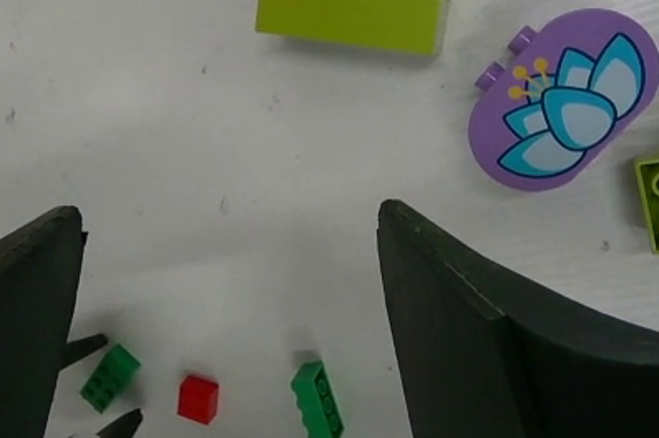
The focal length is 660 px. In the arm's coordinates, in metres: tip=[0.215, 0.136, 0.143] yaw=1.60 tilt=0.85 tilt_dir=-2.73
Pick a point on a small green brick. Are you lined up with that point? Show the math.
Small green brick: at (317, 405)
Where the gripper would land, going straight down: (361, 150)
Gap right in the image ≈ -0.015 m
Gap up in the image ≈ -0.106 m
Image right, in the arm's axes = (cos(yaw), sin(yaw)) = (cos(1.60), sin(1.60)) = (-0.029, 1.000)
Image up, in the arm's axes = (-sin(yaw), cos(yaw)) = (-1.000, -0.029)
Move = gap right × image right + gap up × image up = -0.015 × (-0.029, 1.000) + (-0.106) × (-1.000, -0.029) = (0.106, -0.012) m
Target = tip + move = (0.215, 0.136) + (0.106, -0.012) = (0.321, 0.124) m
Distance to move = √(0.106² + (-0.012)²) = 0.107 m
Lined up (within 0.02 m)? 0.107 ≥ 0.02, so no
